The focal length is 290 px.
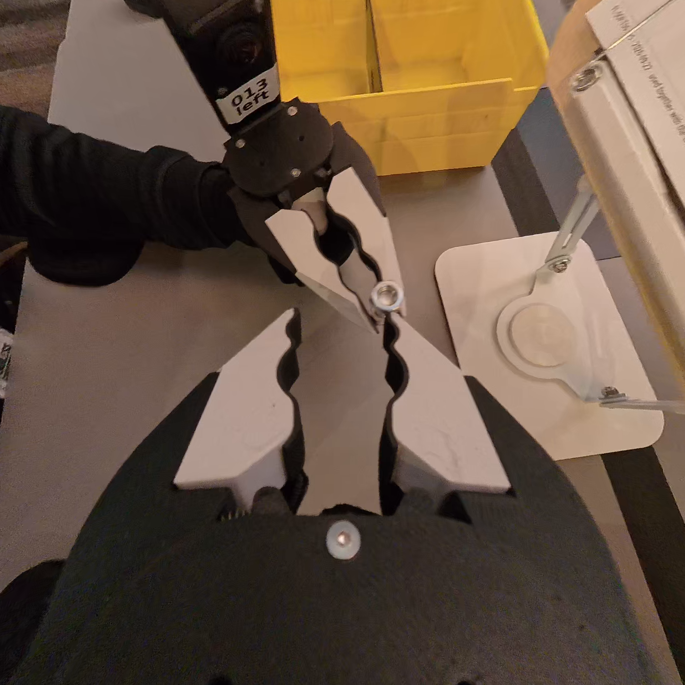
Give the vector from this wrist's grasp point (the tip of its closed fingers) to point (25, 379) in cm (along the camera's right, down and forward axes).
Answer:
(-33.7, 5.3, 15.2)

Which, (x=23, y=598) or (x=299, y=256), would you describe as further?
(x=23, y=598)

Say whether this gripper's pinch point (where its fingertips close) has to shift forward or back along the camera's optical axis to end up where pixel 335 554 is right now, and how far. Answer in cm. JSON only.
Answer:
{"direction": "back", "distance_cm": 10.3}

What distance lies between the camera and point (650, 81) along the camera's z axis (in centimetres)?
13.9

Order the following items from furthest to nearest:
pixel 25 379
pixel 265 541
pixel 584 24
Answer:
pixel 25 379 > pixel 584 24 > pixel 265 541

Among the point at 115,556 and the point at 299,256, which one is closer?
the point at 115,556

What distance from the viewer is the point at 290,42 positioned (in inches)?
14.59

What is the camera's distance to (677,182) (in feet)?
0.421

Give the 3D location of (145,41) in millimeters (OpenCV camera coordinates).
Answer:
(-306, -466, 445)

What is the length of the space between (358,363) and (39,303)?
1.211ft

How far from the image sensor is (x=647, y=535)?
0.242m

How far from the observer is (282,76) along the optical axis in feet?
1.324

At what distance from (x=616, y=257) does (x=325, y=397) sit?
0.348 m

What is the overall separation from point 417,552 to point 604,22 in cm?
26.8

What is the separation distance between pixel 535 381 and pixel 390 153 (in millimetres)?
283

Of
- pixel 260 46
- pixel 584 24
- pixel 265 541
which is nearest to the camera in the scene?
pixel 265 541

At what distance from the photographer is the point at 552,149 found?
13.86 inches

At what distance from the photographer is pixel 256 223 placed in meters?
0.188

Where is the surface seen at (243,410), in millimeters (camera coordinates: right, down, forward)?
(-27, 19, 79)

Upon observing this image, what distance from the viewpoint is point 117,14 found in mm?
466

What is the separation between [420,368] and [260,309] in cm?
25.2

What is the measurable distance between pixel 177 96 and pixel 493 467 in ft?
1.895

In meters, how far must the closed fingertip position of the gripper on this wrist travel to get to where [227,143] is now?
0.144

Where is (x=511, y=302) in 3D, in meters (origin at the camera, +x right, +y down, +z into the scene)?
(0.175, -0.042, 0.299)

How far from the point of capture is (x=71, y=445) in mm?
285

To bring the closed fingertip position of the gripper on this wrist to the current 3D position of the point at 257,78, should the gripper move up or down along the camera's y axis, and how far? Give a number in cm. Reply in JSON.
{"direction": "up", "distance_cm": 13.0}

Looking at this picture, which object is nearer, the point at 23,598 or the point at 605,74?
the point at 605,74
